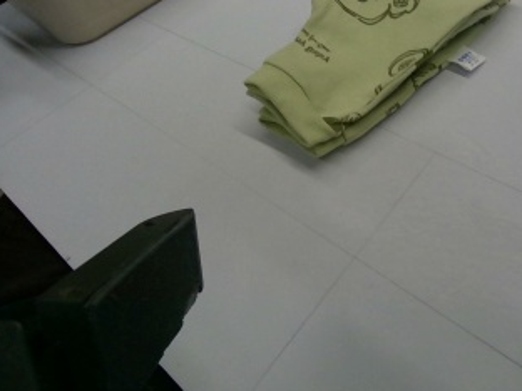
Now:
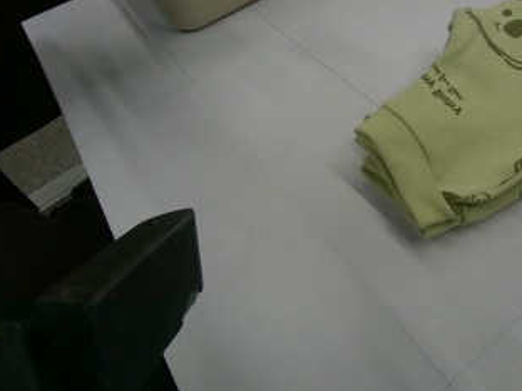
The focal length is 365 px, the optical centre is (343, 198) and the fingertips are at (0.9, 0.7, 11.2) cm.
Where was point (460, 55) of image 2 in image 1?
[322, 19]
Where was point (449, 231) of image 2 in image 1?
[335, 151]
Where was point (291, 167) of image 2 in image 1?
[200, 135]
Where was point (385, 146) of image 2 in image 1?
[270, 90]
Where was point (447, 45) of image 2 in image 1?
[312, 14]
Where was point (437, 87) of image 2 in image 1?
[308, 45]
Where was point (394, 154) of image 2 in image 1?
[278, 95]
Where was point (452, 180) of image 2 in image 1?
[330, 108]
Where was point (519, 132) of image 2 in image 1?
[377, 68]
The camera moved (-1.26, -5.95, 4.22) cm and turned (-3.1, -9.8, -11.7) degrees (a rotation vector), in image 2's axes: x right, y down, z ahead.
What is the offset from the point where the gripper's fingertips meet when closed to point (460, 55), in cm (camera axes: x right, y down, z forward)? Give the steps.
Match in image 1: (322, 19)
Lens distortion: small
Corrected for the turn = (322, 19) rotated by (3.1, 9.8, 11.7) degrees = (425, -3)
Parallax in y = -3 - 55 = -58 px
Pixels from centre = -3 - 198 = -201 px
Depth = (focal length * move down - pixels from centre * move ahead) / parallax = (365 * (-5.95) - (-201) * 4.22) / (-58) = (-2171.75 - (-848.22)) / (-58) = -1323.53 / (-58) = 22.8 cm
Right of the camera = (x - centre x) * depth / focal length = (460 - 343) * 22.8 / 365 = 7.3 cm
Down from the camera = (y - centre y) * depth / focal length = (55 - 198) * 22.8 / 365 = -8.9 cm
Offset = (right, down, depth) - fingertips = (7.3, -8.9, 22.8) - (0.9, 0.7, 11.2) = (6.4, -9.6, 11.6) cm
If I closed now, would that point be between the fingertips? no
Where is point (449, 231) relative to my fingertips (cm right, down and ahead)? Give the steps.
Match in image 1: (335, 151)
Lens distortion: small
Corrected for the turn = (335, 151) rotated by (3.1, 9.8, 11.7) degrees = (410, 136)
Parallax in y = 136 - 231 = -95 px
Pixels from centre = 136 - 198 = -62 px
Depth = (focal length * move down - pixels from centre * move ahead) / parallax = (365 * (-5.95) - (-62) * 4.22) / (-95) = (-2171.75 - (-261.64)) / (-95) = -1910.11 / (-95) = 20.1 cm
Right of the camera = (x - centre x) * depth / focal length = (449 - 343) * 20.1 / 365 = 5.8 cm
Down from the camera = (y - centre y) * depth / focal length = (231 - 198) * 20.1 / 365 = 1.8 cm
Offset = (right, down, depth) - fingertips = (5.8, 1.8, 20.1) - (0.9, 0.7, 11.2) = (4.9, 1.1, 8.9) cm
If I closed now, would that point be between the fingertips? no
